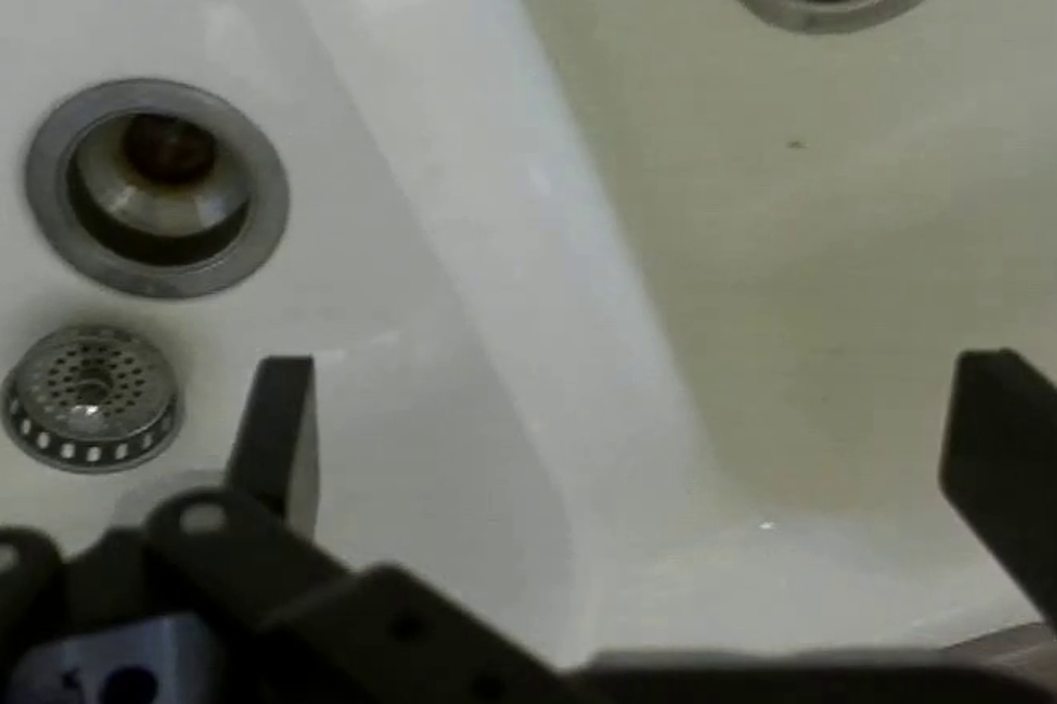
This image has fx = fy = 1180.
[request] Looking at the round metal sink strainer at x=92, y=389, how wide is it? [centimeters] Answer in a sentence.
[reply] That'd be about 8.3 cm.
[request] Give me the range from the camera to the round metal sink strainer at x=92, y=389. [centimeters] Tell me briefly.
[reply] 56.3 cm from the camera.
